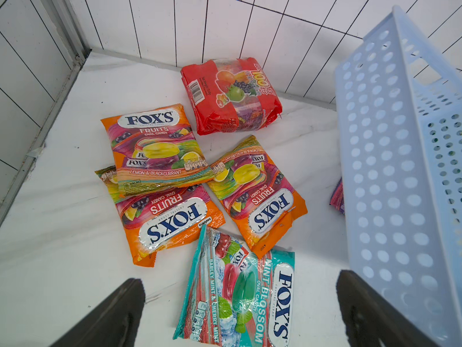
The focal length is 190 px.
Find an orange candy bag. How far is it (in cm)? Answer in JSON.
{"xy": [260, 200], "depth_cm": 31.8}
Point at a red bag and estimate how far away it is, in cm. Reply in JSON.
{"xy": [235, 103], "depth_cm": 34.2}
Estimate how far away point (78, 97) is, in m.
0.349
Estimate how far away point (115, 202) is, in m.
0.271
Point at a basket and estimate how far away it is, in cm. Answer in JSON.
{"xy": [418, 141], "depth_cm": 15.9}
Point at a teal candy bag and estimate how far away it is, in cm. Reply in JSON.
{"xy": [237, 305], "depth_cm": 27.5}
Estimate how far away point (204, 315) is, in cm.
26.0
